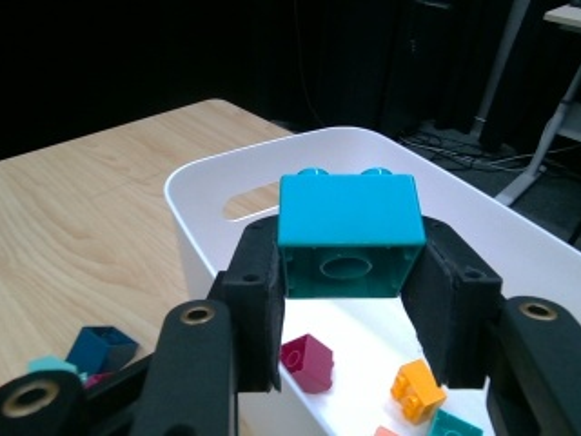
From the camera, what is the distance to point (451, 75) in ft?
6.393

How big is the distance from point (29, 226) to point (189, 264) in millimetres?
289

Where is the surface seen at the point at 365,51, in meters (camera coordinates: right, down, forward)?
(0.285, -0.626, 1.470)

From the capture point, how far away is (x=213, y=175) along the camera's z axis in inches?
11.12

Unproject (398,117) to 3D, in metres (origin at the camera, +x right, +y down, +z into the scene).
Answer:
(0.498, -0.464, 1.788)

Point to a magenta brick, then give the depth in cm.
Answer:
(307,360), 28.0 cm

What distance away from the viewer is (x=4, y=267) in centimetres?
38.5

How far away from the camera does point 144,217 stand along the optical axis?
45.3cm

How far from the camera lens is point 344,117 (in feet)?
5.384

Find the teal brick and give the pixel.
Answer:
(349, 226)

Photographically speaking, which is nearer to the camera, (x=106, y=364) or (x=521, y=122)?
(x=106, y=364)

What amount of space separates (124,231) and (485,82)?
209.4 centimetres

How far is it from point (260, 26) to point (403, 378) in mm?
1356

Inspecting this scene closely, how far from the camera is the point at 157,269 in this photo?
1.286 ft

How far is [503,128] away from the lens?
1958 mm

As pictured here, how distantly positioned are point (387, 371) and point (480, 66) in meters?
2.044

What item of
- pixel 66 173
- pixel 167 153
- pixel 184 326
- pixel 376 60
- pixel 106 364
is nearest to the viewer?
pixel 184 326

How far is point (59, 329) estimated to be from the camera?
334 millimetres

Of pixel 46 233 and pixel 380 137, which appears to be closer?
pixel 380 137

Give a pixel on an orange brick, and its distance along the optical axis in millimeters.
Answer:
[418,389], 270 millimeters
